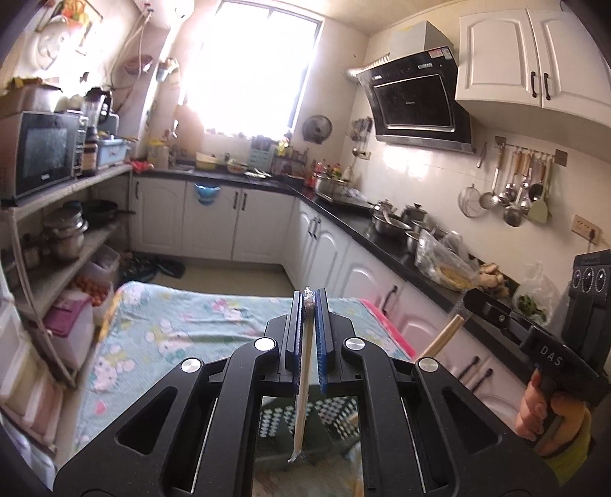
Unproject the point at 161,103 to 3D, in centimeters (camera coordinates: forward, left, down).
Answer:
(153.6, 128.5, -126.0)

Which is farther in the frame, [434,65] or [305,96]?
[305,96]

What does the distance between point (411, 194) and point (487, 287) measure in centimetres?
93.8

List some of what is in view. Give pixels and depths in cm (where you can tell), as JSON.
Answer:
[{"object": "dark green slotted utensil basket", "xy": [324, 421]}, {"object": "black counter", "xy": [344, 221], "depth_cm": 111.4}, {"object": "teal cartoon-print cloth", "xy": [182, 336], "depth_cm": 45.1}, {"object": "pale chopstick", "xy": [302, 401], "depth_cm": 10.8}]

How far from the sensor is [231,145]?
6.411 feet

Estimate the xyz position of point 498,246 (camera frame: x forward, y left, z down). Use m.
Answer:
(0.846, -0.929, 0.013)

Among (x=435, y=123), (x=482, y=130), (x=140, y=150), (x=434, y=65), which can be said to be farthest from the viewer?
(x=140, y=150)

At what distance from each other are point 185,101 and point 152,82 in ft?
1.48

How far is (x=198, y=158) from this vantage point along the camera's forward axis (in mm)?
1715

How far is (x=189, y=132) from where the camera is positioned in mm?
1753

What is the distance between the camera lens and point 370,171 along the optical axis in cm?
185.6

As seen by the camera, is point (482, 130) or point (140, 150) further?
point (140, 150)

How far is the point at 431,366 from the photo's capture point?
0.06 m

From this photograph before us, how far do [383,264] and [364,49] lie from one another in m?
2.52

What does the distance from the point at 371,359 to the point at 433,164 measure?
150.9 centimetres

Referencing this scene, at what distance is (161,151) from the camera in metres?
1.55

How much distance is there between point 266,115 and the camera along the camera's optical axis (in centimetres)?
201.0

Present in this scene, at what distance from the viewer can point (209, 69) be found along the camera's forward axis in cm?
164.3
